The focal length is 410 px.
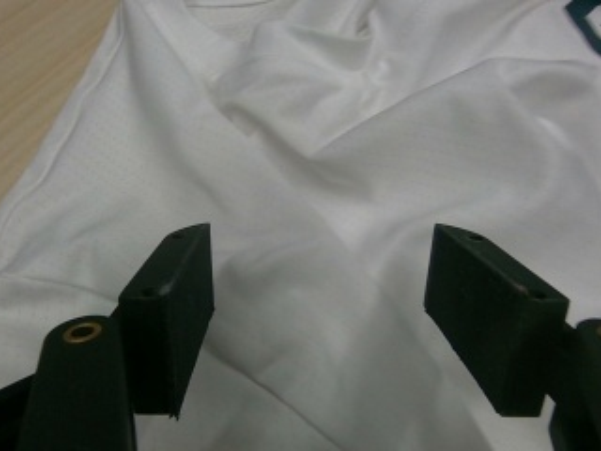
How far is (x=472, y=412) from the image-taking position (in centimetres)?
9.7

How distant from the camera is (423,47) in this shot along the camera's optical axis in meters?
0.172

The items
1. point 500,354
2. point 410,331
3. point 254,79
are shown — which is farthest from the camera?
point 254,79

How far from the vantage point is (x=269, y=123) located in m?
0.139

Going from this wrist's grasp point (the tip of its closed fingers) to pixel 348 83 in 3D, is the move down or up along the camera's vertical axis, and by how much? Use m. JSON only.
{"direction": "up", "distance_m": 0.063}

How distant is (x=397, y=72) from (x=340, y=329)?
114 millimetres

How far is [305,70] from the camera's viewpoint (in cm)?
15.7

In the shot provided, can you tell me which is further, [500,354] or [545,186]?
[545,186]

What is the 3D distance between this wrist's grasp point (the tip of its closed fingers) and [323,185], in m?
0.029

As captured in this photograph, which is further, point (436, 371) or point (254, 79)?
point (254, 79)

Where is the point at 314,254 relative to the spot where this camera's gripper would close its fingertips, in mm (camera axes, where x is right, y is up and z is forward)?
(-2, -2, 1)

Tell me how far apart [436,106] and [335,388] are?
0.351ft

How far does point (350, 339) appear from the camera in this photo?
101 millimetres

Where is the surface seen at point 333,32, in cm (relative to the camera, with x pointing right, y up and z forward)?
(1.3, 7.9, 16.7)

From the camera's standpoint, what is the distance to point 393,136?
141 millimetres

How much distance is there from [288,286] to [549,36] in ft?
0.540

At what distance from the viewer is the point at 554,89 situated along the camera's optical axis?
166 millimetres

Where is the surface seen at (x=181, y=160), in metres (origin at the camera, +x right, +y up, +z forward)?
(-0.038, 0.021, 0.129)

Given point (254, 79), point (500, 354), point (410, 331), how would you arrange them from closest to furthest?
point (500, 354)
point (410, 331)
point (254, 79)

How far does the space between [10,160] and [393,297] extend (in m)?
0.135

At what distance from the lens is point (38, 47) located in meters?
0.158

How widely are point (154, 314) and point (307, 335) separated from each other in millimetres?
44

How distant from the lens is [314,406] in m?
0.093

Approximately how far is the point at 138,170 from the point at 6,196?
47 mm

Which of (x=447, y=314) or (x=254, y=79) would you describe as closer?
(x=447, y=314)

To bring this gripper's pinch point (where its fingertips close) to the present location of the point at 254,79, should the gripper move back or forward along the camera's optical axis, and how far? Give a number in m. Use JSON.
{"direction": "forward", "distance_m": 0.036}

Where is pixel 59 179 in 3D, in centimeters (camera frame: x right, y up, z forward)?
(-8.1, 1.6, 13.3)
